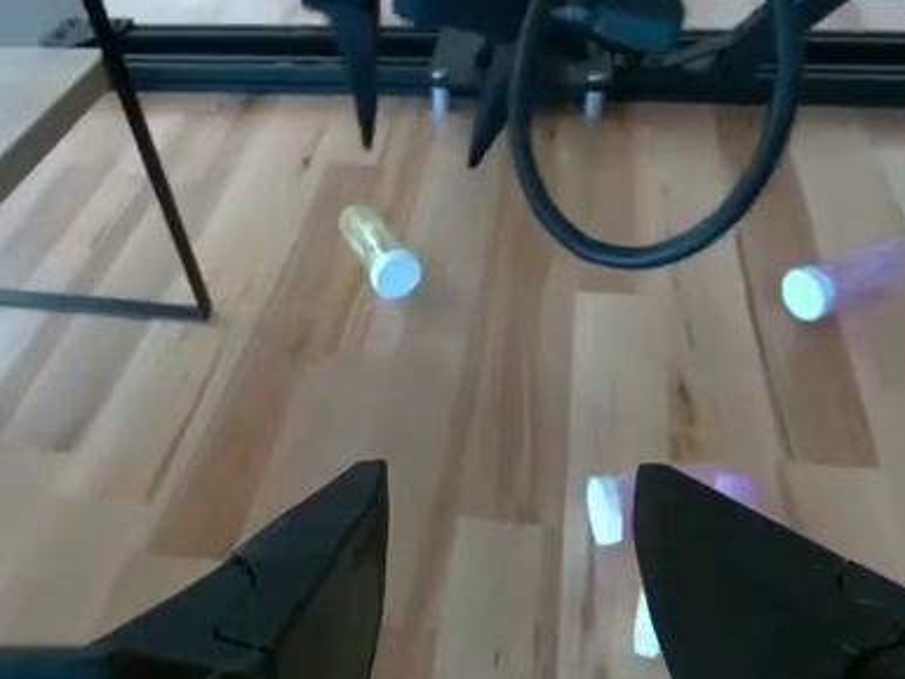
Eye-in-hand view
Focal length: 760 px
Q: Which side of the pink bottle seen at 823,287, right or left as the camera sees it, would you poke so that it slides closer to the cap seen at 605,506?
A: right
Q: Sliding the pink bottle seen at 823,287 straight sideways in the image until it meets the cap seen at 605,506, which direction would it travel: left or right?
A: left
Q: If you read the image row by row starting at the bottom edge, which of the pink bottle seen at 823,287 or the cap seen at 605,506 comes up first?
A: the cap
